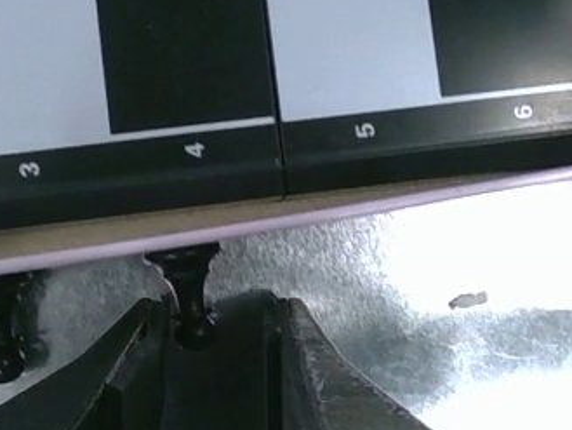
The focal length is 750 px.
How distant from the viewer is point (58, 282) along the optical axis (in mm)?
154

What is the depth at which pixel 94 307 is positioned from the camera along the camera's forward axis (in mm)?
154

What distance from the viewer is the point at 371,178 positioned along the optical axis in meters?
0.146

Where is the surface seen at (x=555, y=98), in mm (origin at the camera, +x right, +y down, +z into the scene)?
(53, -23, 148)

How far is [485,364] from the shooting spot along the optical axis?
160 millimetres

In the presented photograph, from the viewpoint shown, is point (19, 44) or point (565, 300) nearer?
point (19, 44)

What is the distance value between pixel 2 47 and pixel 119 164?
1.25 inches

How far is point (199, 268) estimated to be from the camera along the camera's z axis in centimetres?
14.9

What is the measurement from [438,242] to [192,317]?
0.177 ft

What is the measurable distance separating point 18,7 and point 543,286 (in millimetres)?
121

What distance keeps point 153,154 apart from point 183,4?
3.0 centimetres

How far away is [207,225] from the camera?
0.146m

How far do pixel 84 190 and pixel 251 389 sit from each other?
0.053 m

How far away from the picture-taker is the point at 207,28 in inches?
5.65

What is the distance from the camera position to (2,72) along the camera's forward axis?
14.0 centimetres

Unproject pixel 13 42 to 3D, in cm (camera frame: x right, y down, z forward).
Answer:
(-5.2, -3.3, 14.0)

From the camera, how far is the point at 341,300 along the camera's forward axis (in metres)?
0.158

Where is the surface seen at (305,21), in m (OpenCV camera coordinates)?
(0.004, -0.038, 0.145)

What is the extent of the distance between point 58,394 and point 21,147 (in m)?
0.061
